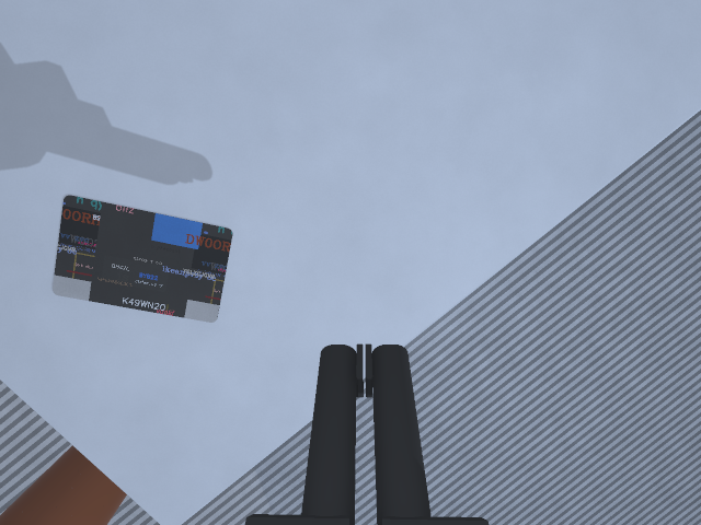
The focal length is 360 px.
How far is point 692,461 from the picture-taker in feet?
4.56

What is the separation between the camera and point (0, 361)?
0.646 feet

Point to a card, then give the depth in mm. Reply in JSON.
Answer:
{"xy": [140, 259], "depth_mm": 196}

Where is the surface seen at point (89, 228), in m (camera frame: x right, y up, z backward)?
(-0.137, 0.018, -0.191)

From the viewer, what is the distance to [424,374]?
4.045 feet

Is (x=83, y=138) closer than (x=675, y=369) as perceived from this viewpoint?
Yes

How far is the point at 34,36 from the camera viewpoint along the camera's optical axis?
17.7cm

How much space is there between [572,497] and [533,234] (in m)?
1.62

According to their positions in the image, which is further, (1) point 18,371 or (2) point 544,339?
(2) point 544,339

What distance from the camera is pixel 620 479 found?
4.496 ft

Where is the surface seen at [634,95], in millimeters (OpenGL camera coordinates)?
(164, 96, -210)

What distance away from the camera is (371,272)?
0.21 m

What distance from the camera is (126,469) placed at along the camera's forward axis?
0.21 metres

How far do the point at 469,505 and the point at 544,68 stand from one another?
5.025 feet

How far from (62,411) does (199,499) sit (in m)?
0.09

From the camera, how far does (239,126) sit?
0.19m

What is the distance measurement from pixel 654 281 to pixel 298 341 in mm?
1514
